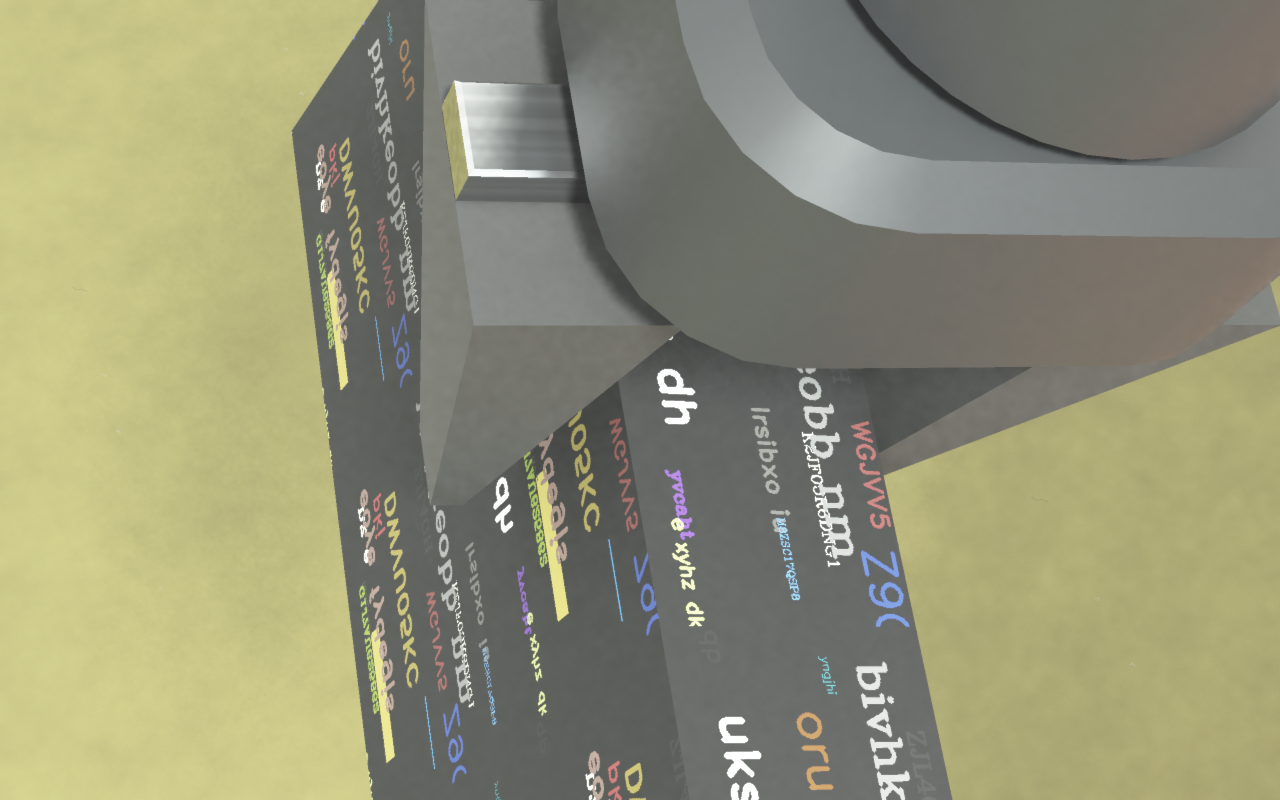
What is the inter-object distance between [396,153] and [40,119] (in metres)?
1.595

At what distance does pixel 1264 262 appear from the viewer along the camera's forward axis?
9.32 inches

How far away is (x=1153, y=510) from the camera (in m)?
1.660

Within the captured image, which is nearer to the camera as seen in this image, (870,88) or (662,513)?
(870,88)

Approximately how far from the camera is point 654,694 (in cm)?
29.6

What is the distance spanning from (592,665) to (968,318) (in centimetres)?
9.2

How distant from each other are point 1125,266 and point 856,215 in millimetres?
31

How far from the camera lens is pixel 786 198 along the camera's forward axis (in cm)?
21.6

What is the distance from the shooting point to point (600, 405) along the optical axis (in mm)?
311

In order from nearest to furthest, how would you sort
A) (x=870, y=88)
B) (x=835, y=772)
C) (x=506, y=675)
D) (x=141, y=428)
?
(x=870, y=88), (x=835, y=772), (x=506, y=675), (x=141, y=428)

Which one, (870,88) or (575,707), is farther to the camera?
(575,707)

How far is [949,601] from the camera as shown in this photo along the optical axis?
1613 millimetres

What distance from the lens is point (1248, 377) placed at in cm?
173.3

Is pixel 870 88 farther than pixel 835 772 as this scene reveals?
No

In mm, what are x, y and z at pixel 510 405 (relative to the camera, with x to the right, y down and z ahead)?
(-14, 1, 277)

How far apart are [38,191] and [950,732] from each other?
0.795 meters

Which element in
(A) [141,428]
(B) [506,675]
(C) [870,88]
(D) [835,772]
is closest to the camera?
(C) [870,88]

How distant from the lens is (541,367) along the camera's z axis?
262 millimetres

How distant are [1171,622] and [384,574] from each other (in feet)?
4.243

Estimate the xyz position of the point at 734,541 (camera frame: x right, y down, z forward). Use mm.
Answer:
(12, 17, 305)

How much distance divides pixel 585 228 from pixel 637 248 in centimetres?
1.9

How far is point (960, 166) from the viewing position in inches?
8.54

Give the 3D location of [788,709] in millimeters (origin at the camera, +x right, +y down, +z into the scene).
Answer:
(18, 37, 298)
